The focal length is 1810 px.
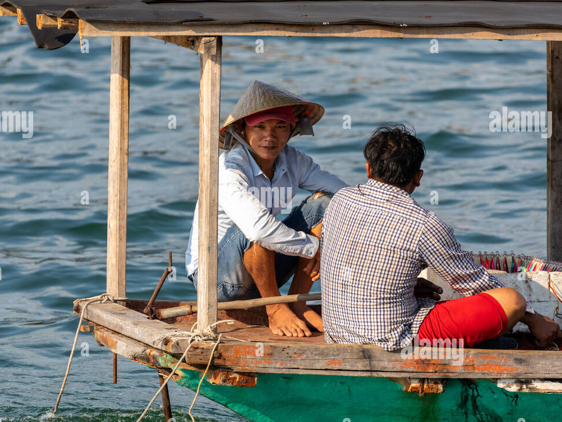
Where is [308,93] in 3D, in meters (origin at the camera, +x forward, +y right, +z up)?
(29.12, 0.44, 1.89)

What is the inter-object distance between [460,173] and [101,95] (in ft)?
25.2

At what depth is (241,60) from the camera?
3158 centimetres

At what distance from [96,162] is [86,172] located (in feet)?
2.09

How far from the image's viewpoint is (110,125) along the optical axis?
1021cm

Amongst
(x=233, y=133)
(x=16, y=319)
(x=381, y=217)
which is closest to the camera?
(x=381, y=217)

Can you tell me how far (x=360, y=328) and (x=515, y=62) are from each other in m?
24.4

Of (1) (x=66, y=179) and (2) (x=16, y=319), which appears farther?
(1) (x=66, y=179)

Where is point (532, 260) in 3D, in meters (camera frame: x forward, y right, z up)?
(11.03, 1.53, -0.30)

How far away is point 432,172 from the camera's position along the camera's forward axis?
989 inches

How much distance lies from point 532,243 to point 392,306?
12.2 metres

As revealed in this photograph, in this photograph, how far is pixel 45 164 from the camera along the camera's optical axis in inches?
1010

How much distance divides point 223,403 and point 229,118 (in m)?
1.73

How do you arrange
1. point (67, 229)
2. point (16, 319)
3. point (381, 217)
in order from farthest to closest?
point (67, 229)
point (16, 319)
point (381, 217)

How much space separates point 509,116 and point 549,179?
49.7 ft

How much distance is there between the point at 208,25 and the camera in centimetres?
808

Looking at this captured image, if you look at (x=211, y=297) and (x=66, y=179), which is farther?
(x=66, y=179)

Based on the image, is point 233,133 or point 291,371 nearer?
point 291,371

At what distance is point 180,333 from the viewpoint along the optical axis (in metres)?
8.60

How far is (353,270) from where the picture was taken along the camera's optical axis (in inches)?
330

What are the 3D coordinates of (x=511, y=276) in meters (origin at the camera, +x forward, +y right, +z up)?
(10.32, 1.31, -0.37)

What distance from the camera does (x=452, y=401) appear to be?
880 centimetres

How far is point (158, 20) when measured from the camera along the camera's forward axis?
7.88 metres
